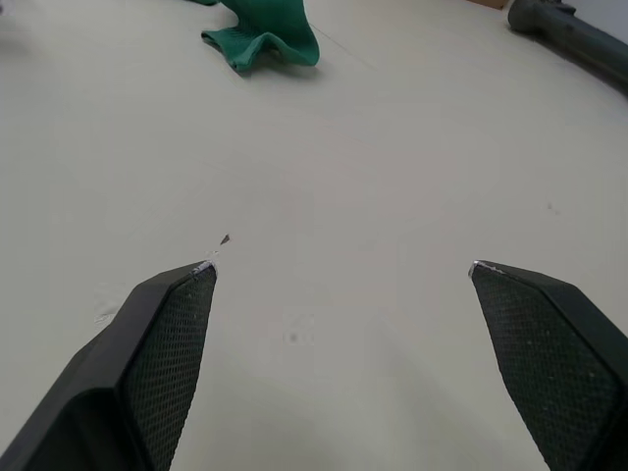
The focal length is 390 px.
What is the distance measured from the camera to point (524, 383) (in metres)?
0.08

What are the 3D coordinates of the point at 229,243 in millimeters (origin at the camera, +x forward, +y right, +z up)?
(193, -41, -6)

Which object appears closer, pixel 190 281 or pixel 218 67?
pixel 190 281

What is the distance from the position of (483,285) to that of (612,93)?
56.4 centimetres

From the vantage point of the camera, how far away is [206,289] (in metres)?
0.10

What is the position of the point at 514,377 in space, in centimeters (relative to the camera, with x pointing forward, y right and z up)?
(8.3, 4.4, -3.1)

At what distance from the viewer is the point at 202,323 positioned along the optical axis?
0.09 metres

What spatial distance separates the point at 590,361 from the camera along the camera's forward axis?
0.06 meters

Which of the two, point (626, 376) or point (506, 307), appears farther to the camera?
point (506, 307)

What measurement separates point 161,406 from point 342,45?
1.300 ft

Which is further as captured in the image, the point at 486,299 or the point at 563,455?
the point at 486,299

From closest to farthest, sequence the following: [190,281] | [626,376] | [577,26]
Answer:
[626,376], [190,281], [577,26]

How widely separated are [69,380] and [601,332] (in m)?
0.09

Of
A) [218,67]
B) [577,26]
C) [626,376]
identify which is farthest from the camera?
[577,26]

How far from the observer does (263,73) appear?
321mm

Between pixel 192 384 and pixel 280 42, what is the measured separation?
279 mm

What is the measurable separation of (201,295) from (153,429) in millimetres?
34

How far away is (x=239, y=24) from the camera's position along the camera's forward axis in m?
0.34

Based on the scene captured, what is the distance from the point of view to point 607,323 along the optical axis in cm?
6.5

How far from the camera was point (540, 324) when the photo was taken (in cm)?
7.3

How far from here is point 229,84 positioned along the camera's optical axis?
11.82 inches

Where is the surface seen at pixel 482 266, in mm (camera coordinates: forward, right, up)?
(99, 44, -9)

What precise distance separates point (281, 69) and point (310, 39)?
0.04 metres
